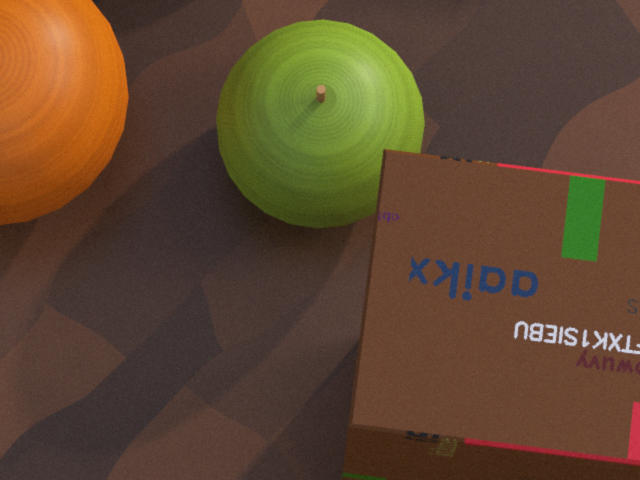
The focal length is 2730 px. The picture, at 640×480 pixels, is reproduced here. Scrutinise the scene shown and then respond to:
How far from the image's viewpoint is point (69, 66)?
77.0cm

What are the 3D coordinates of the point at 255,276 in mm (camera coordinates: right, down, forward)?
(-19, 11, 824)

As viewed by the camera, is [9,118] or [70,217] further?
[70,217]

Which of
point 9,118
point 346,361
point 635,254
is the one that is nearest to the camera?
point 635,254

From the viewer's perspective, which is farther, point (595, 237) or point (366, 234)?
point (366, 234)

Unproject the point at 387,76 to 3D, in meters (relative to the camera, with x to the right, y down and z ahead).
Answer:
(0.019, -0.047, 0.786)

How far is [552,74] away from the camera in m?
0.84

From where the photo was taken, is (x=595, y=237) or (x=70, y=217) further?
(x=70, y=217)

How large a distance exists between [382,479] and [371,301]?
83 mm

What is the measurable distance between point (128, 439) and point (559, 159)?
6.13 inches

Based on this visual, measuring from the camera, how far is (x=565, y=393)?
586 millimetres

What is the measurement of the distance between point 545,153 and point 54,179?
0.15 metres

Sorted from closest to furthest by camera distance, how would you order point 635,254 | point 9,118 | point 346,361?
point 635,254 < point 9,118 < point 346,361

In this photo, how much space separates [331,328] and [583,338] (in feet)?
0.78

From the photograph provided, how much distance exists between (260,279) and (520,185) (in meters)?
0.24

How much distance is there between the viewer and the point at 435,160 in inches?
23.50

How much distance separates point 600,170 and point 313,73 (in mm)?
105

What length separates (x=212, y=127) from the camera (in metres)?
0.83

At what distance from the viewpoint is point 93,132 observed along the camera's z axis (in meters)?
0.78

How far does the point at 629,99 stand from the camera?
83.6cm

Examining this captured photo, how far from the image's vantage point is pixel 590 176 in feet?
1.96

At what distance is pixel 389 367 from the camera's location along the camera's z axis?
1.926 ft

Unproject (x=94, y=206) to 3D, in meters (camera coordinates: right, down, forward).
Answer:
(-0.068, -0.010, 0.828)
